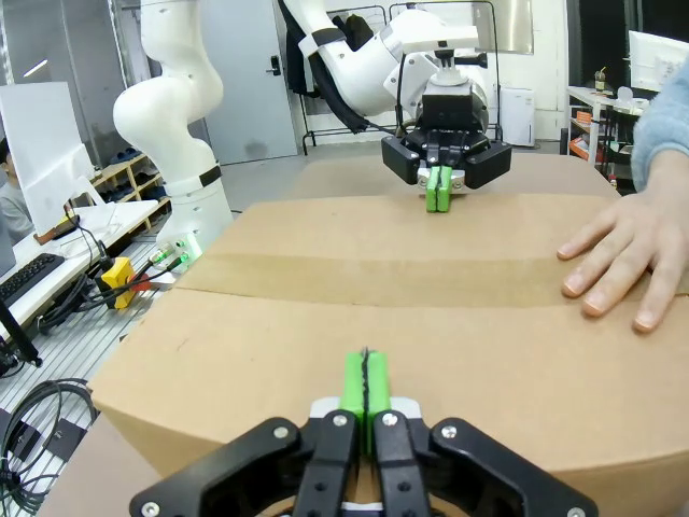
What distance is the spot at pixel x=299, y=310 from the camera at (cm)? From the viewpoint of this photo, the spot at pixel x=299, y=310 is 21.5 cm away.
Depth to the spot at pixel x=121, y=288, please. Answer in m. In camera coordinates, the spot at pixel x=121, y=288 has a depth of 0.653 m.
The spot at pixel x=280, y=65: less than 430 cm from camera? Yes.
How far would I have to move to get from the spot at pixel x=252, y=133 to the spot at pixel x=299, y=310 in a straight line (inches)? The estimated distance from the spot at pixel x=299, y=310 to the spot at pixel x=252, y=133 is 158.3 in.
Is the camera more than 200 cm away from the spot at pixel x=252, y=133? Yes.
